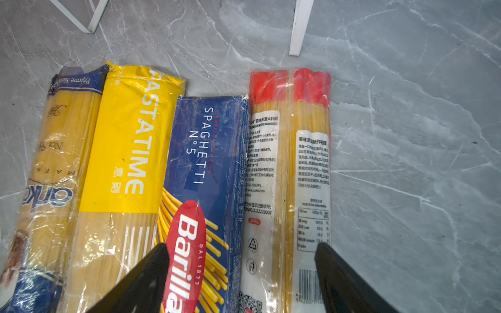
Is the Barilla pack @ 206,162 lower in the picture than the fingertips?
no
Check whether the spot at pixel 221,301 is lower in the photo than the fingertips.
yes
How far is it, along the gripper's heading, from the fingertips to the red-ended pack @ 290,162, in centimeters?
7.1cm
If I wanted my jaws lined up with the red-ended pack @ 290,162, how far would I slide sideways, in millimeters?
right by 42mm
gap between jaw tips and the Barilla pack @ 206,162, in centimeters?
7.8cm
